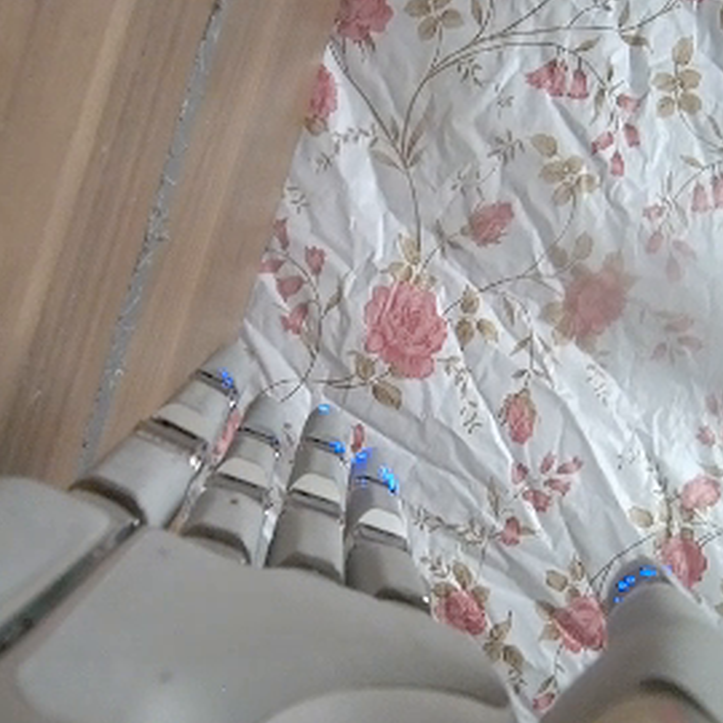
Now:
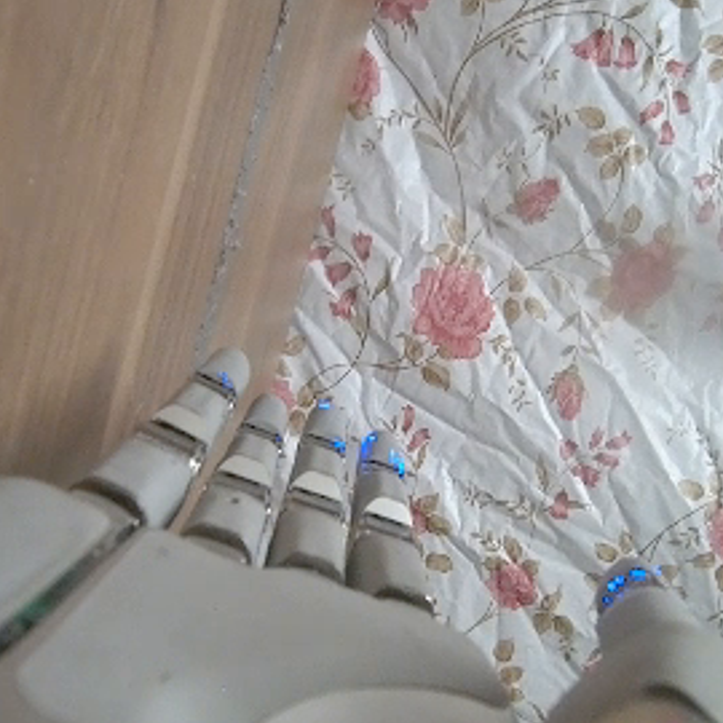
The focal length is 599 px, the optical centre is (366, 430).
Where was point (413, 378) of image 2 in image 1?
[364, 397]
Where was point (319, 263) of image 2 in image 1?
[271, 276]
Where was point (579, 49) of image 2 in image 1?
[533, 78]
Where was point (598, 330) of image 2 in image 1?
[550, 355]
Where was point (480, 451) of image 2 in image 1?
[431, 473]
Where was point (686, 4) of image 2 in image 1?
[636, 41]
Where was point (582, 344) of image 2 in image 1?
[534, 368]
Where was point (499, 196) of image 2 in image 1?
[453, 218]
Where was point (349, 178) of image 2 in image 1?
[304, 192]
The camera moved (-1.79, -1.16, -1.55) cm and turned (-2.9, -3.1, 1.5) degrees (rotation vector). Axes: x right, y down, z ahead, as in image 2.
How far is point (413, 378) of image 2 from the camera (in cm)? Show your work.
In image 1: (364, 397)
Lens distortion: small
With the camera's turn undone = (364, 397) rotated by (2.9, 3.1, -1.5) degrees = (395, 366)
Disparity in x = 395 - 413 = -18 px
Pixels from centre = 395 - 366 = 29 px
Depth = (focal length × move right - pixels from centre × move ahead) / disparity = (599 × (-1.79) - 29 × (-1.55)) / (-18) = (-1072.21 - (-44.95)) / (-18) = -1027.26 / (-18) = 57.1 cm
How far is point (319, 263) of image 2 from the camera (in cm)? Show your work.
In image 1: (271, 276)
Lens distortion: small, but non-square pixels can throw off triangulation
Depth by eye ≈ 54.7 cm
